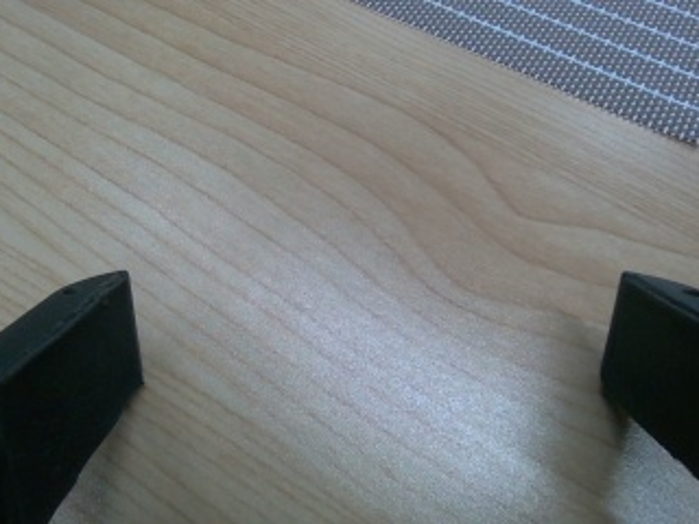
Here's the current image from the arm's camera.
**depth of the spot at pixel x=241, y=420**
It's 91 mm away.

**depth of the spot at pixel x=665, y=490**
It's 89 mm away.

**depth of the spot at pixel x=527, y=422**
It's 93 mm away.

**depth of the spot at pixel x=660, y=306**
It's 73 mm away.

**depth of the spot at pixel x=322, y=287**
It's 104 mm away.

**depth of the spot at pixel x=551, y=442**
It's 92 mm away.

